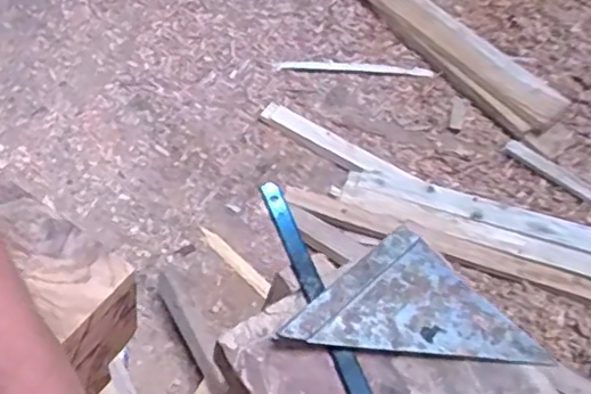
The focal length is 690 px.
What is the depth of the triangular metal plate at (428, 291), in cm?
56.7
